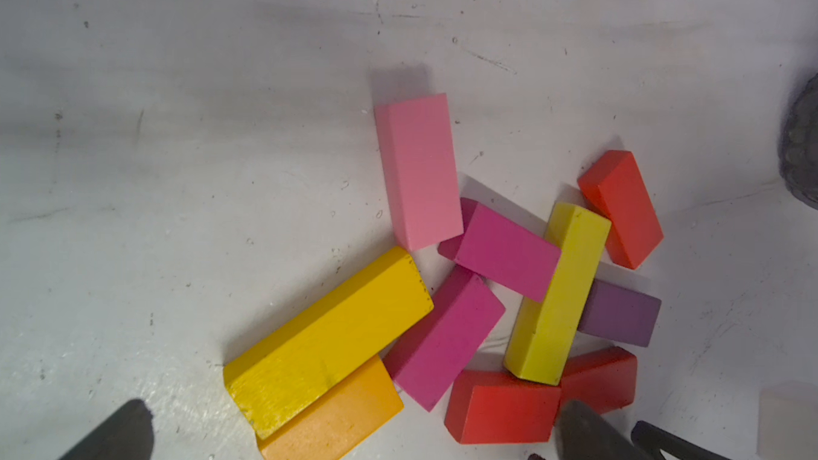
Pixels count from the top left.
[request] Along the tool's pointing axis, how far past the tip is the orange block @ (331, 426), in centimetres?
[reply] About 5.0cm.
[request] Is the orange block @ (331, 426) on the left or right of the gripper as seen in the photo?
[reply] Left.
